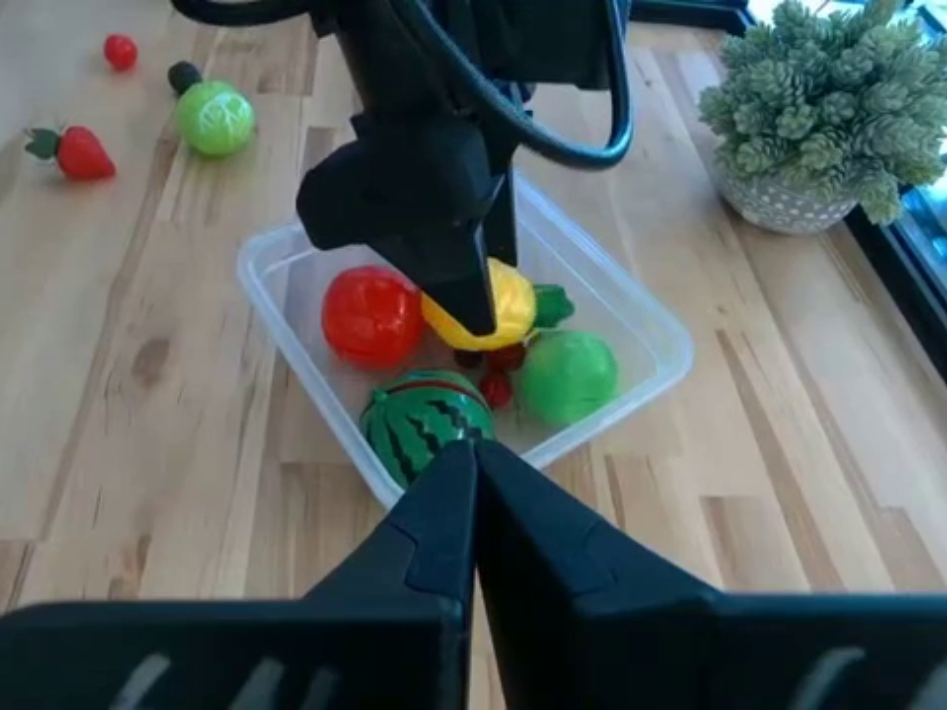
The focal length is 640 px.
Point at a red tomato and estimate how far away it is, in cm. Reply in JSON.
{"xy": [373, 322], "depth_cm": 34.2}
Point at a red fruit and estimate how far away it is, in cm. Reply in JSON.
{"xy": [72, 146], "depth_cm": 43.0}
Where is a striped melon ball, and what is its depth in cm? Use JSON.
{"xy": [427, 413], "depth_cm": 28.1}
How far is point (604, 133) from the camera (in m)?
0.560
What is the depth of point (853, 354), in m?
0.426
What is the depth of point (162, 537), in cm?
30.1
